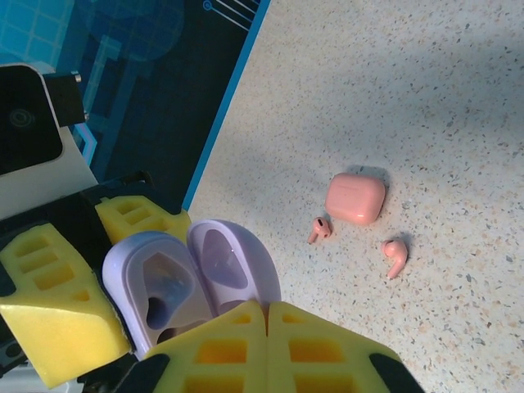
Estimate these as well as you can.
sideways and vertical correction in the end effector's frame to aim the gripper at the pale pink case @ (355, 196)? It's 79 mm right and 51 mm down in the gripper's frame.
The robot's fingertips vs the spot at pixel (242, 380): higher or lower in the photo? In the photo, the robot's fingertips appear higher than the spot at pixel (242, 380).
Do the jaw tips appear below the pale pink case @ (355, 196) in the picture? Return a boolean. True.
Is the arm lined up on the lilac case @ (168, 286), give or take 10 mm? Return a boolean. false
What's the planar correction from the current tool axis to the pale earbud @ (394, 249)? The sideways and vertical offset from the gripper's axis to the pale earbud @ (394, 249) is 99 mm right and 71 mm down.
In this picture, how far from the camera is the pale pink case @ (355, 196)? Approximately 283 mm.
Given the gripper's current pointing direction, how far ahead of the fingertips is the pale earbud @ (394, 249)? Around 136 mm to go.
